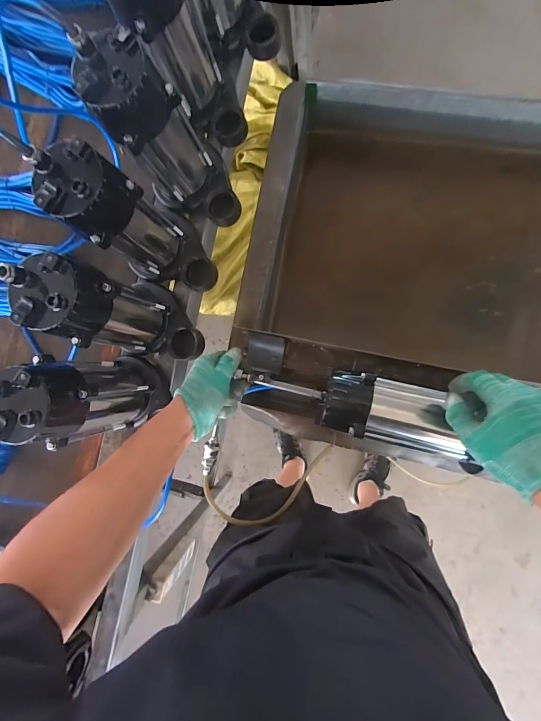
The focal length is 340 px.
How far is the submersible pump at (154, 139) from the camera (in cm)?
46.3
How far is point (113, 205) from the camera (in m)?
0.412
